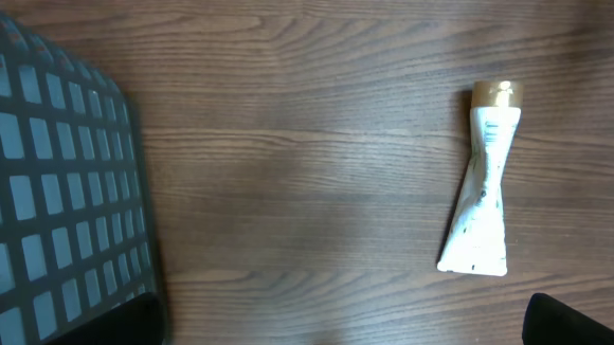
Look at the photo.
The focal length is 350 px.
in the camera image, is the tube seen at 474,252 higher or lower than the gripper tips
higher
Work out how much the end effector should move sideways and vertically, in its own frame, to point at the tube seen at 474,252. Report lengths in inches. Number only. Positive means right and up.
(+5.9, -6.0)
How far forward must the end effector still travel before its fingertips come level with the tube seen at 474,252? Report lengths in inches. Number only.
9.3
